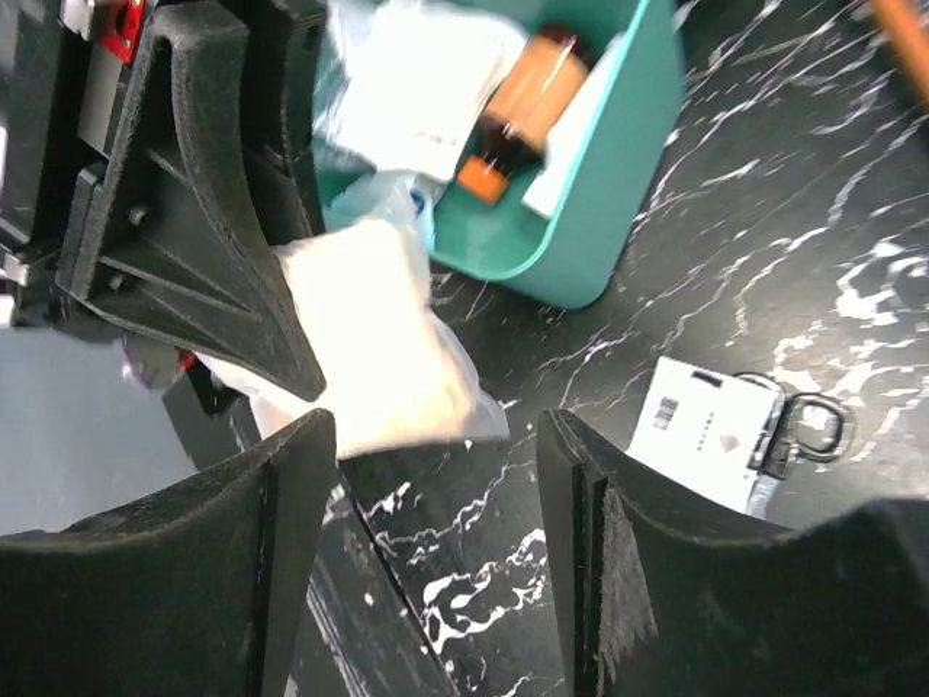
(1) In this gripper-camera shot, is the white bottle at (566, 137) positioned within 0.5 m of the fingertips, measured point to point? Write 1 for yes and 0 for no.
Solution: 1
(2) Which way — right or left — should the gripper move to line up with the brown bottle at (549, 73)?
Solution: Right.
